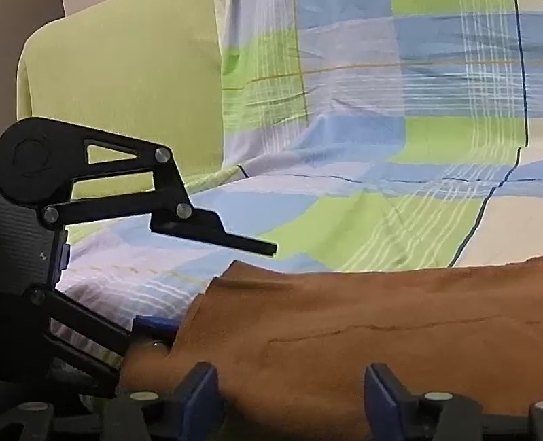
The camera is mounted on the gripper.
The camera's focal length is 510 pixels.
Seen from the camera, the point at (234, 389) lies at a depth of 0.18 metres.
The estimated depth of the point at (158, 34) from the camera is 0.94 metres.
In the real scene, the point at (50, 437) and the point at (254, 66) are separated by 0.77 metres, point to point.
